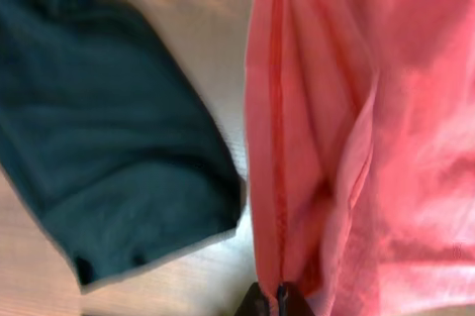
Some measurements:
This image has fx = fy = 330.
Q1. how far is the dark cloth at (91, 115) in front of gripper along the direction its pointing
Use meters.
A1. 0.251m more.

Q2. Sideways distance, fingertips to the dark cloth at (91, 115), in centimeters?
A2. It's 18.2cm to the left.

